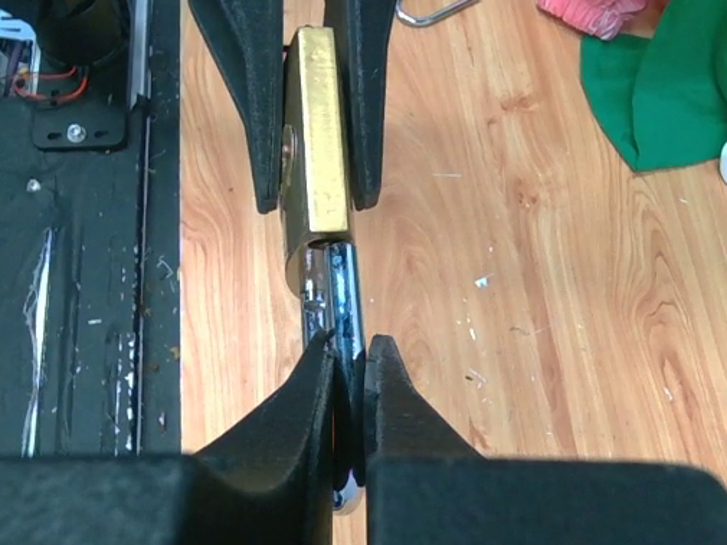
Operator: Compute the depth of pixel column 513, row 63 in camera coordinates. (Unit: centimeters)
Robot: About 54.0 cm
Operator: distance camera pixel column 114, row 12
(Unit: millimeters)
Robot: About 481 mm
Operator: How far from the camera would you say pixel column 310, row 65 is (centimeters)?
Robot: About 14.0 cm
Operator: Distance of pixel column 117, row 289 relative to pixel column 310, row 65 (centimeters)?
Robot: About 36.0 cm
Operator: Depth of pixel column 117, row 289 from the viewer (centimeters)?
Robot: About 45.4 cm
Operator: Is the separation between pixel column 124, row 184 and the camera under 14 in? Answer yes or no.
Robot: No
